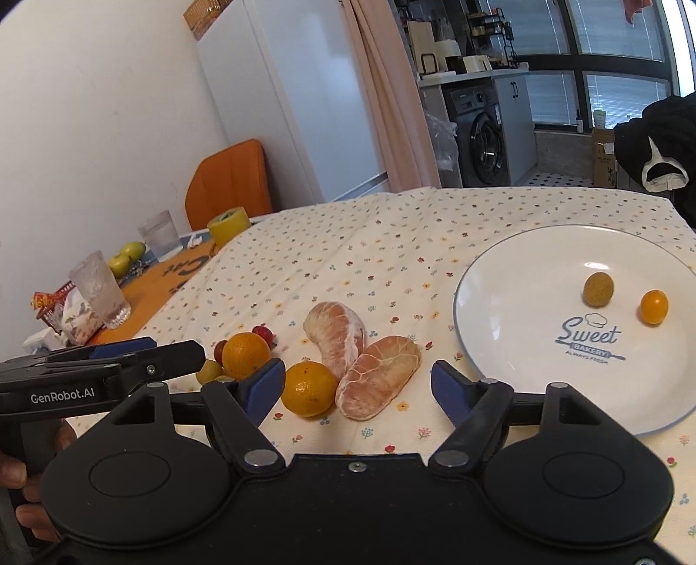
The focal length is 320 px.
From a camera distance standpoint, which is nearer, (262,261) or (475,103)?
(262,261)

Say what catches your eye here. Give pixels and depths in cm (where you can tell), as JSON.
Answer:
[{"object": "brownish round fruit", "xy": [598, 289], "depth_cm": 19.8}, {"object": "white plate", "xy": [513, 313], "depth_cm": 22.7}, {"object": "kumquat", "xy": [654, 307]}]

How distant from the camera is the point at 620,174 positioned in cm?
79.8

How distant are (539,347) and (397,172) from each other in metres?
1.136

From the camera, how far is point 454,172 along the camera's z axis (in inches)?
58.72

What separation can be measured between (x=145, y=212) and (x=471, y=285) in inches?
52.41

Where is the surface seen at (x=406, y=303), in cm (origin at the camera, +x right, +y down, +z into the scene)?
(4.2, 1.4, 28.8)

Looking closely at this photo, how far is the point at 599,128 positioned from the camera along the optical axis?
1.689 meters

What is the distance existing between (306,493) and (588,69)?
2826 millimetres

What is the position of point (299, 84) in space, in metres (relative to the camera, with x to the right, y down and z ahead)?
(-0.191, -0.650, 0.879)

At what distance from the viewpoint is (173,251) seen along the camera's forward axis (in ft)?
2.160

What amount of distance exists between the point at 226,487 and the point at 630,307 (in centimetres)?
27.6

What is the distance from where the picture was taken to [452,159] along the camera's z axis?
4.685 feet

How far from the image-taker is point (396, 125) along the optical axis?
1.129 meters

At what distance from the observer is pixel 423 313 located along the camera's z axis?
0.887ft

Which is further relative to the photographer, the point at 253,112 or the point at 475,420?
the point at 253,112

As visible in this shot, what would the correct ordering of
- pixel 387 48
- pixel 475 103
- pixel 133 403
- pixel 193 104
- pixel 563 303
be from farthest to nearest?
pixel 475 103 > pixel 193 104 > pixel 387 48 > pixel 563 303 > pixel 133 403

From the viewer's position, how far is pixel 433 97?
4.411ft
